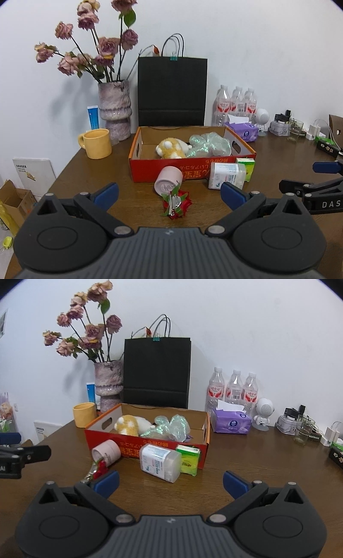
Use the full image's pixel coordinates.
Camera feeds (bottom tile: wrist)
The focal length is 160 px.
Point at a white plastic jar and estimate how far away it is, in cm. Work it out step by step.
Pixel: (159, 462)
Endpoints: (139, 458), (181, 468)
Size in pixels = sqrt((181 - 139)**2 + (468 - 458)**2) = 43 px
Physical size ~ 9.2 cm
Depth = focal length * physical size / size in pixels = 160 * 9.2 / 43 = 34.2 cm
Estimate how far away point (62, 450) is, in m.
0.416
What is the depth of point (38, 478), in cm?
29.1
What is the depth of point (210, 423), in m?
0.620
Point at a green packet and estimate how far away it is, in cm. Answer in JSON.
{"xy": [188, 459], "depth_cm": 33.8}
